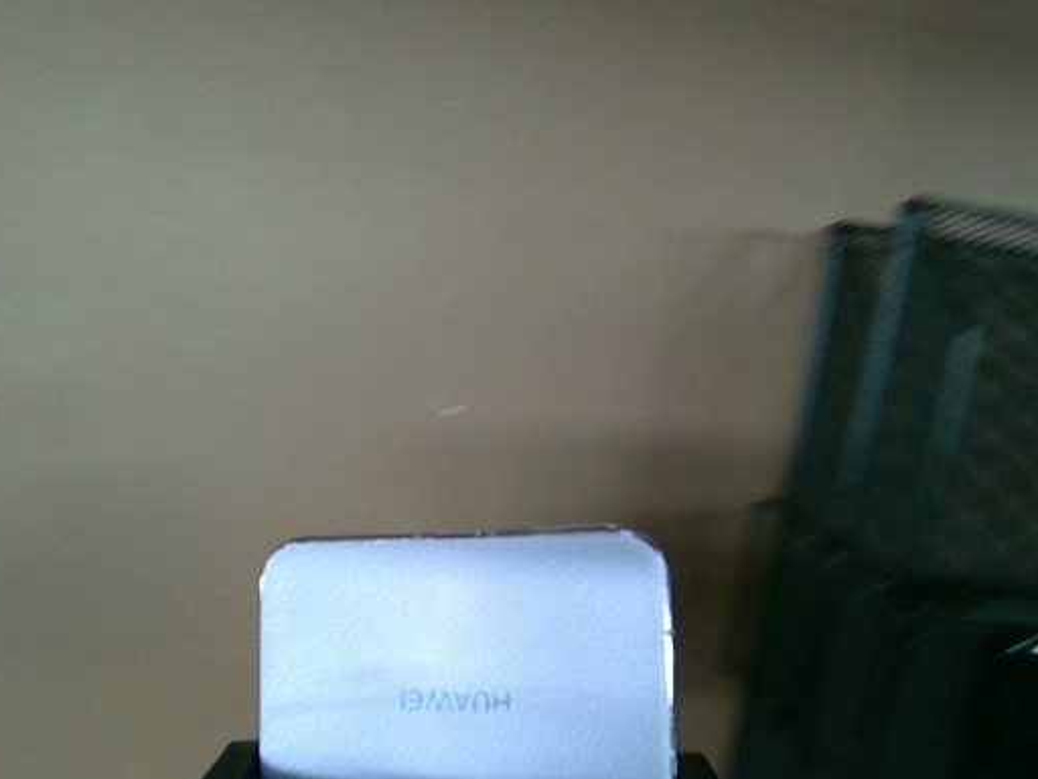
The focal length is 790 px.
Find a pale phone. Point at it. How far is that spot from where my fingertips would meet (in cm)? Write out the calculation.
Where the fingertips would meet: pixel (476, 775), depth: about 16.4 cm
Pale phone: pixel (471, 739), depth: about 13.8 cm
Ahead = object depth - fingertip depth = 13.8 - 16.4 = -2.6 cm
Right of the fingertips: about 0.1 cm
Down from the fingertips: about -1.6 cm
Distance = sqrt(ahead^2 + right^2 + down^2) = sqrt((-2.6)^2 + 0.1^2 + (-1.6)^2) = 3.1 cm
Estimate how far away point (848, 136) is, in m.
0.361
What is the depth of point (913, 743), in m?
0.265
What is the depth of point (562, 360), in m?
0.369
